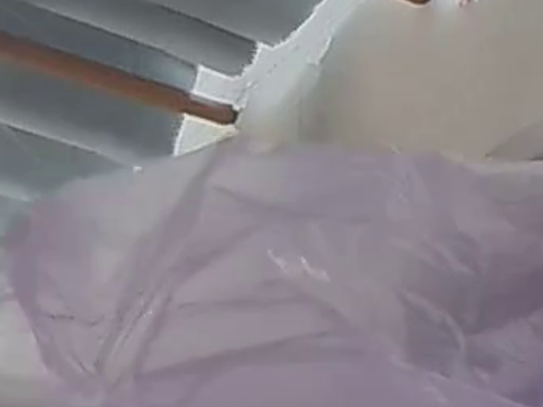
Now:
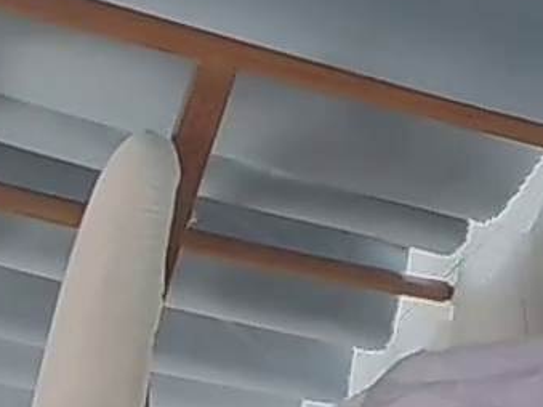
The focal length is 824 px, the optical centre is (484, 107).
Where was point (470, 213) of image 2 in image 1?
[258, 35]
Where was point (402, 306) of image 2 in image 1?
[185, 127]
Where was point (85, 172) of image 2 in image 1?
out of view
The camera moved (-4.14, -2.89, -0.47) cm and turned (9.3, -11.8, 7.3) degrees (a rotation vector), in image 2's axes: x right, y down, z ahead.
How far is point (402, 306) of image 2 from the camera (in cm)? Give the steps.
Same point in image 1: (185, 127)
Lens distortion: too large to triangulate
Depth ≈ 99.5 cm
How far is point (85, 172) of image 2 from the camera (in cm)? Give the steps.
Same point in image 1: out of view, so can't triangulate
Depth ≈ 75.4 cm
